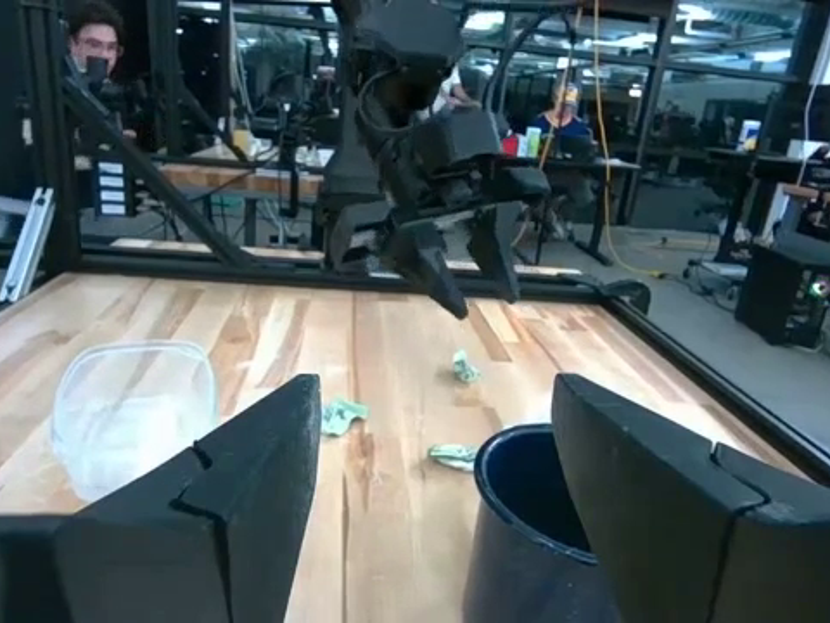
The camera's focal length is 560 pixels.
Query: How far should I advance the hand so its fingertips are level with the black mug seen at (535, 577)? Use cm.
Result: About 4.6 cm.
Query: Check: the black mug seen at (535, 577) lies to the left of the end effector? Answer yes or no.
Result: No.
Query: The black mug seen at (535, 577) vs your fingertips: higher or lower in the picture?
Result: Lower.
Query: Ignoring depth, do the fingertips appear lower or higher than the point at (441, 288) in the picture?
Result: Lower.
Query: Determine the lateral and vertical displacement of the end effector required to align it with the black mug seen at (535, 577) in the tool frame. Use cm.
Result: 3.6 cm to the right, then 9.3 cm down.
